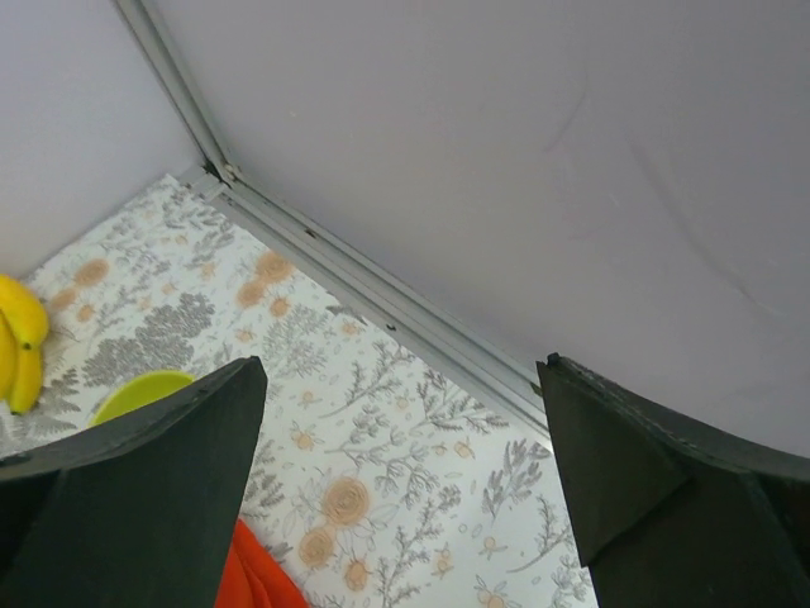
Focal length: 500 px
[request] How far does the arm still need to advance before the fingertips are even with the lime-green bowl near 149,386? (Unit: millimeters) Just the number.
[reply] 135
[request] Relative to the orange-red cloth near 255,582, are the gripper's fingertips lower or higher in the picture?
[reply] higher
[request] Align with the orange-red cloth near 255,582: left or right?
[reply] left
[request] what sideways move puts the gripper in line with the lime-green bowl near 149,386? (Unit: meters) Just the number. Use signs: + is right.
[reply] -0.219
